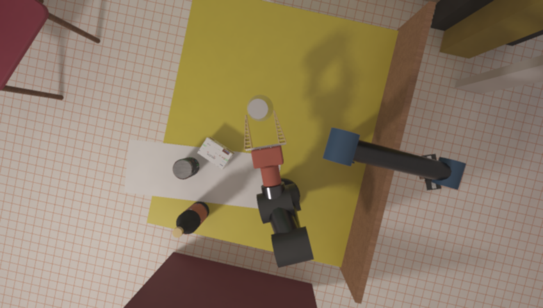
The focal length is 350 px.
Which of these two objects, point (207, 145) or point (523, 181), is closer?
point (207, 145)

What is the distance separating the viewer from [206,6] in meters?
1.313

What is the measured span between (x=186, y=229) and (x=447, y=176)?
0.788 m

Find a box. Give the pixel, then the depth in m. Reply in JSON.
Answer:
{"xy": [216, 153], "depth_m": 1.269}

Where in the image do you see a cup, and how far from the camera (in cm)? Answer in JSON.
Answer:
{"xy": [260, 108], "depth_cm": 104.7}

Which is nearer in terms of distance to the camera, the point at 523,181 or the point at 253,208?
the point at 253,208

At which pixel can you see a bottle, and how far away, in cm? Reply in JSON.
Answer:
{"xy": [191, 219], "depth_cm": 114.7}

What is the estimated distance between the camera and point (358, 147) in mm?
812

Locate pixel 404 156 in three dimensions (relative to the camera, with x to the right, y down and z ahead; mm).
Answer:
(335, 7, 875)

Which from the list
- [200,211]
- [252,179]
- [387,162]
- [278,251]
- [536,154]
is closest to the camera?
[387,162]

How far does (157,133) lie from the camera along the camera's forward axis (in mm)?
1952

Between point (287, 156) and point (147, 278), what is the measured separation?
4.083 feet

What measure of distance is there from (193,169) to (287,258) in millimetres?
482

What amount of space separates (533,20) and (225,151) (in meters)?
1.253

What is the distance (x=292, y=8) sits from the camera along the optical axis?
1.306 meters

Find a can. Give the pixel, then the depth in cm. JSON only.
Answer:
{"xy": [186, 167], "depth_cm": 123.7}

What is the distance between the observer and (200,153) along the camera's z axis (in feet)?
4.168

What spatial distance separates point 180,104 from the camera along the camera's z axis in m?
1.336

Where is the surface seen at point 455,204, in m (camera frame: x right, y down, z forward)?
(1.029, 0.281, 1.938)

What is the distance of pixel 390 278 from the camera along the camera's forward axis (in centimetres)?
197.1

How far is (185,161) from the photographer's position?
4.055 ft
